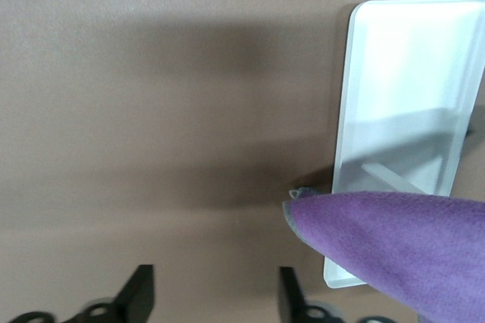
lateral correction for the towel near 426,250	Right.
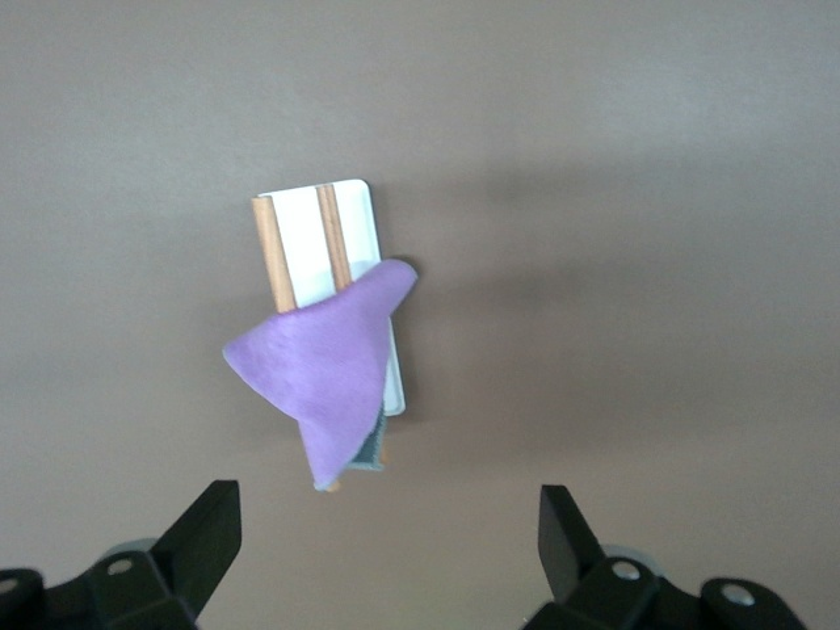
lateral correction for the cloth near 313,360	Left.
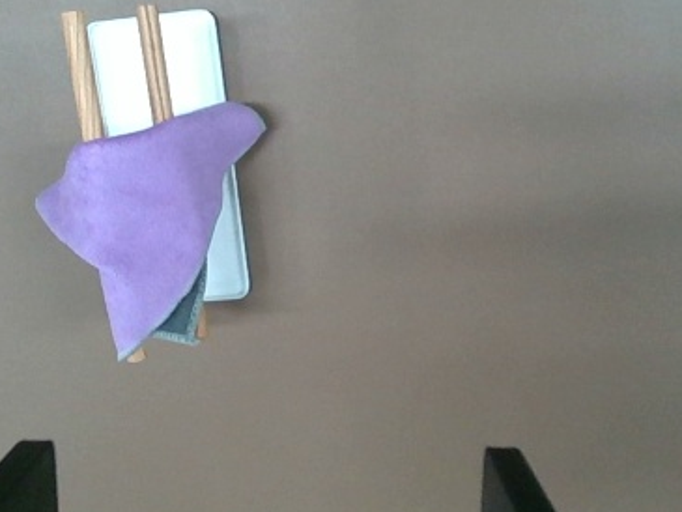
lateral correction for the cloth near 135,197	Left.
